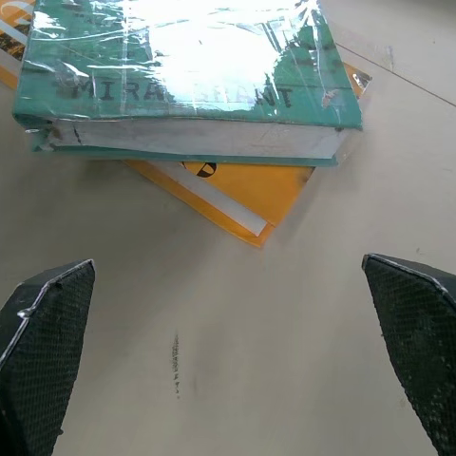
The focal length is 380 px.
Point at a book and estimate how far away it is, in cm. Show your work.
Pixel: (181, 67)
Endpoints: (18, 83), (351, 83)
Size in the image = 351 - 18 = 333 px
True size ~ 17.3 cm
Distance = focal length * true size / size in the image = 380 * 17.3 / 333 = 19.7 cm
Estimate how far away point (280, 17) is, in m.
0.228
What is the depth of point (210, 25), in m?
0.213
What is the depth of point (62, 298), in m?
0.081
